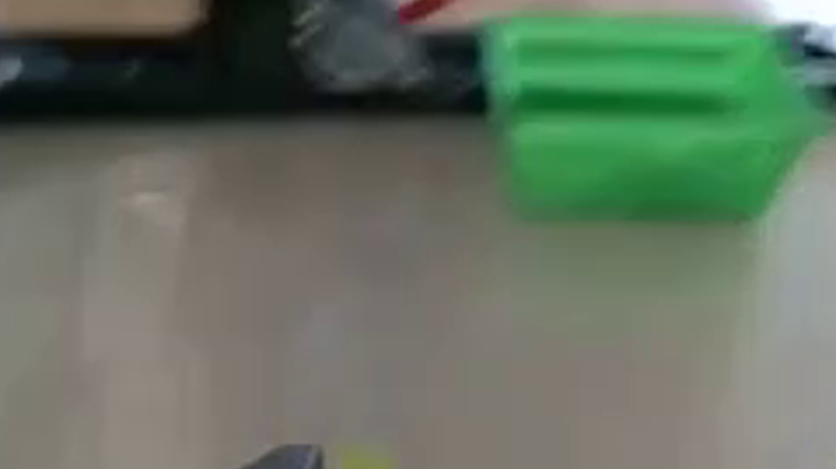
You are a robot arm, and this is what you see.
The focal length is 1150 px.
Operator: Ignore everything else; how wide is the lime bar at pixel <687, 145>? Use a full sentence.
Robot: The estimated width of the lime bar at pixel <687, 145> is 15.0 centimeters.
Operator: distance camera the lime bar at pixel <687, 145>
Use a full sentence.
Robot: By my estimate, the lime bar at pixel <687, 145> is 51.8 centimeters from the camera.
